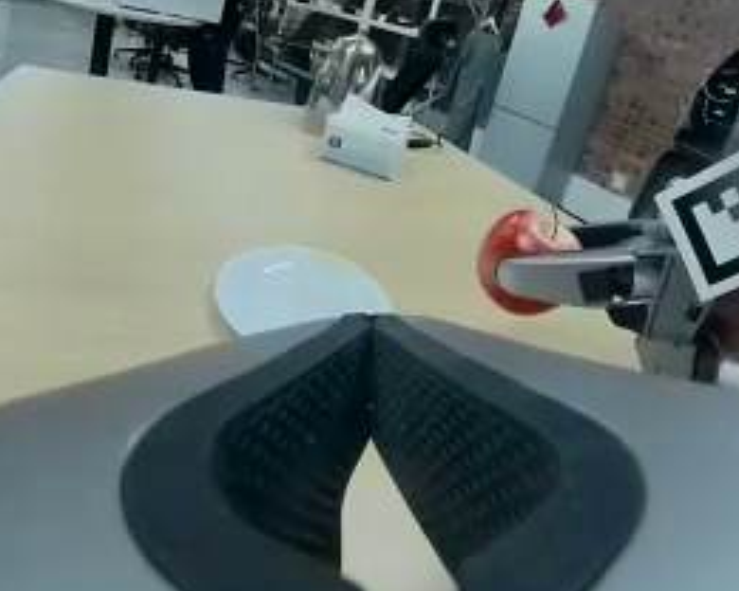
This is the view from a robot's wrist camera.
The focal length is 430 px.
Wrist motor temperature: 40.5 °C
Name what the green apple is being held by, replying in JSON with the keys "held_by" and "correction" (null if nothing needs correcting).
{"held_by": "a robot gripper", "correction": "the apple is red, not green"}

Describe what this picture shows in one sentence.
From a gripper's viewpoint, a light wooden table holds a white plate and a tissue box, while another robot gripper on the right holds a red apple, with an office-like room and a brick wall behind.

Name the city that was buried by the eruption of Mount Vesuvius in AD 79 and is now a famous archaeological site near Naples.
That city is Pompeii.

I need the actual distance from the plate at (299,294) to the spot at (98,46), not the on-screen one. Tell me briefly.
About 254.8 centimetres, straight-line.

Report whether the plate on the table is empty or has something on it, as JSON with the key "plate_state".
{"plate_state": "empty"}

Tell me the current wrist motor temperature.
The wrist motor temperature is 40.5 °C.

